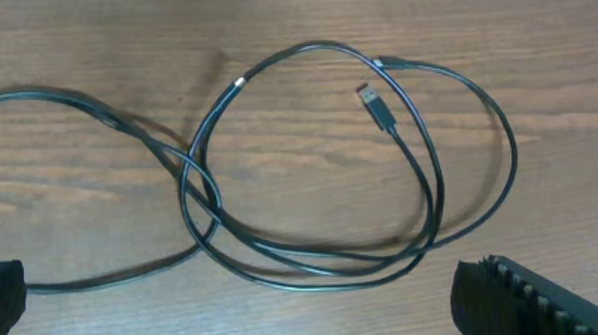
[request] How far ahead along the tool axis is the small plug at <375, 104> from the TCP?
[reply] 306 millimetres from the fingertips.
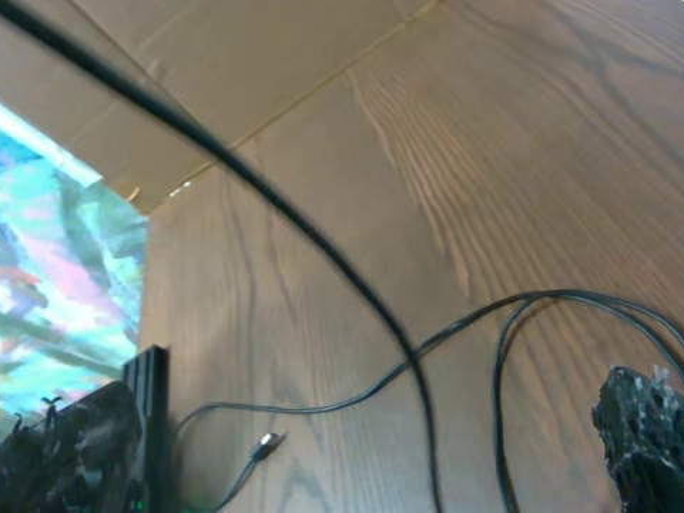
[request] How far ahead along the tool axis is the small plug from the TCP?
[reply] 265 millimetres from the fingertips.
